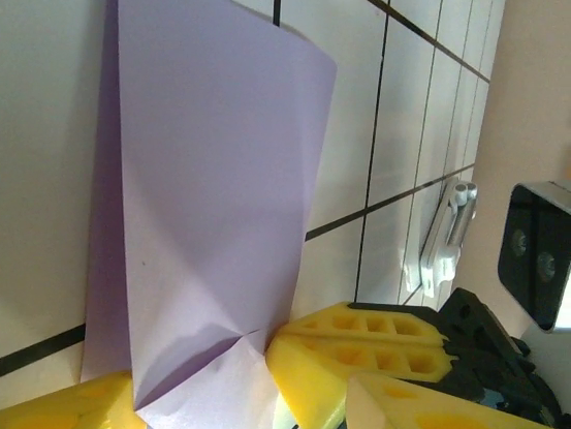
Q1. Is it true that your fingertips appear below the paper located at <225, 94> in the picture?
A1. yes

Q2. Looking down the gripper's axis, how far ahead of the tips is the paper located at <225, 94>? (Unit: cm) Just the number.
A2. 5.2

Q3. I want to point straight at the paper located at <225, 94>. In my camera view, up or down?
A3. up

